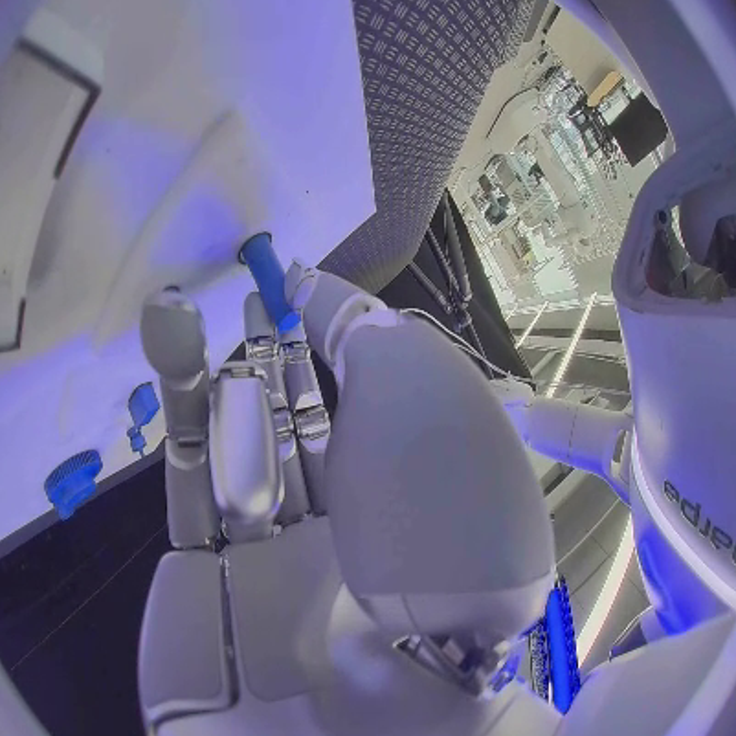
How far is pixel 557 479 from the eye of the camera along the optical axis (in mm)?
2913

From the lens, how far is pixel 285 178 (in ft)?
0.33

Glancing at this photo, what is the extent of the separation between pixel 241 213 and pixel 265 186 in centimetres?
1.5

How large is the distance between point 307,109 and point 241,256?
0.231 feet

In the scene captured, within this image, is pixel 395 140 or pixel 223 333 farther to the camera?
pixel 223 333

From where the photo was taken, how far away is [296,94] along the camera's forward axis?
0.222ft

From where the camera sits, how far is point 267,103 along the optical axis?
6.3 cm

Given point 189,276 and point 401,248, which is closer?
point 189,276

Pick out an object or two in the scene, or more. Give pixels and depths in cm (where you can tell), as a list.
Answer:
- board (144, 111)
- peg (268, 278): 11.2 cm

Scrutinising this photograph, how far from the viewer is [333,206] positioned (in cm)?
15.5

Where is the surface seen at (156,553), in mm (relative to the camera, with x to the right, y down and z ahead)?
(-669, 482, 532)

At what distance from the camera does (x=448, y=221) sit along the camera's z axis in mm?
578

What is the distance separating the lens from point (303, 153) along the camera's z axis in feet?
0.31

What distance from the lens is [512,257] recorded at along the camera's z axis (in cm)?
285.0

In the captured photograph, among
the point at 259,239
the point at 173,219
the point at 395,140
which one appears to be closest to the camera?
the point at 173,219

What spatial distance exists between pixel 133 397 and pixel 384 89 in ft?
0.70

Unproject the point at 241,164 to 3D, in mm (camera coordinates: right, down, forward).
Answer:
(-48, -63, 75)
